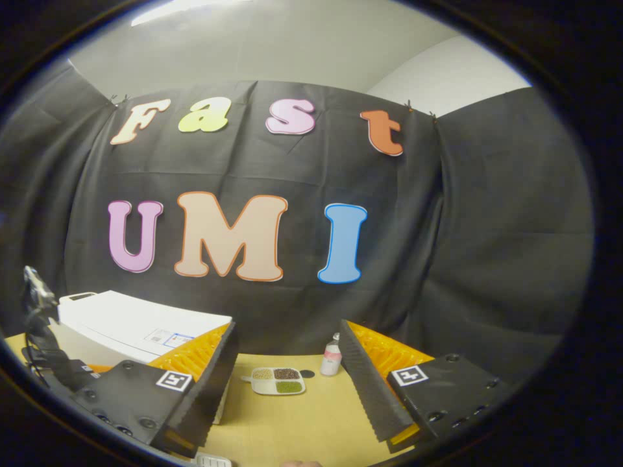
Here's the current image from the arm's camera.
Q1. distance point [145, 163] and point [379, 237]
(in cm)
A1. 96.5 cm

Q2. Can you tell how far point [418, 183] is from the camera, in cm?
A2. 73.9 cm

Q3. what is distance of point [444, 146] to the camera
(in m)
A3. 0.732 m

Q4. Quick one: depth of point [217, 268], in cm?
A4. 62.7 cm

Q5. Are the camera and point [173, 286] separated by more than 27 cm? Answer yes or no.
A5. yes

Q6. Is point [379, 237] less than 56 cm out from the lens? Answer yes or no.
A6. no

